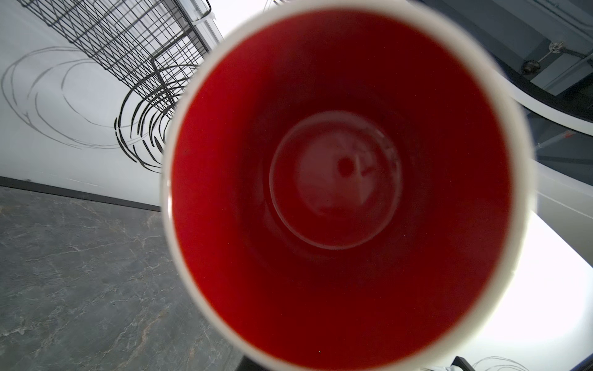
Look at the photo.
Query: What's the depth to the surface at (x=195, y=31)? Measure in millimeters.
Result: I'd estimate 345 millimeters.
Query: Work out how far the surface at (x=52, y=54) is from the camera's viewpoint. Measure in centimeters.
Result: It's 30.0 centimeters away.
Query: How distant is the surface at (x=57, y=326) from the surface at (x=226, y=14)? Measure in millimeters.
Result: They're about 523 millimeters apart.
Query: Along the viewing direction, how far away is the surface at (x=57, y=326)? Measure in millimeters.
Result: Roughly 291 millimeters from the viewpoint.
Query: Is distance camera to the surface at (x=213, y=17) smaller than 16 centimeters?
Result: No.
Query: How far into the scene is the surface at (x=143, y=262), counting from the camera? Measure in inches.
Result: About 18.7 inches from the camera.
